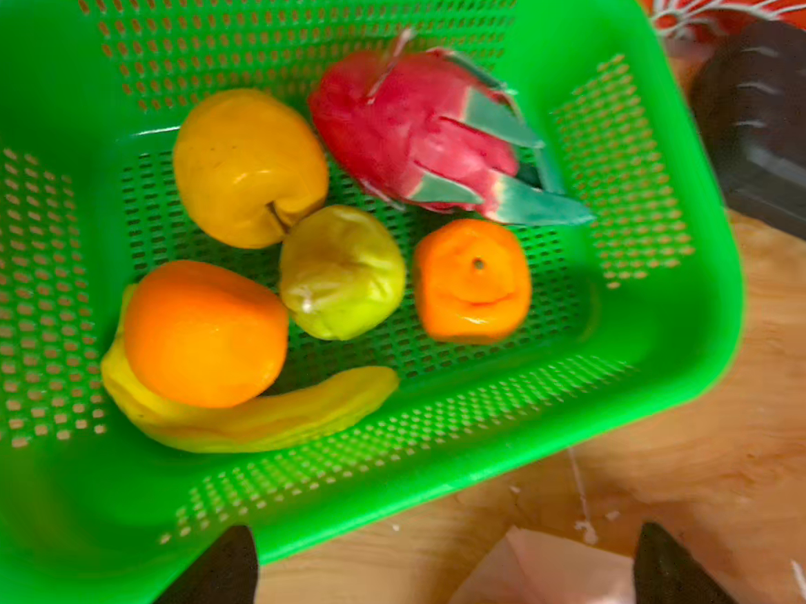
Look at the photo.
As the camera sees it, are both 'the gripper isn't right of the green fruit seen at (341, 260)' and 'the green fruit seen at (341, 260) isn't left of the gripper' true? No
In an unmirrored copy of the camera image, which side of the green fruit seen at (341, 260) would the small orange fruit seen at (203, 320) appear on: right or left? Left
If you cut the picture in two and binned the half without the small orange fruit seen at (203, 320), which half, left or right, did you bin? Right
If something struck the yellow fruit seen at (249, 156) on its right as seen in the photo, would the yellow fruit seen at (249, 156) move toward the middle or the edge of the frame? The edge
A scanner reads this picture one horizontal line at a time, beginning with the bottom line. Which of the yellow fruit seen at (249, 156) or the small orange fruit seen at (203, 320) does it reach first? The small orange fruit
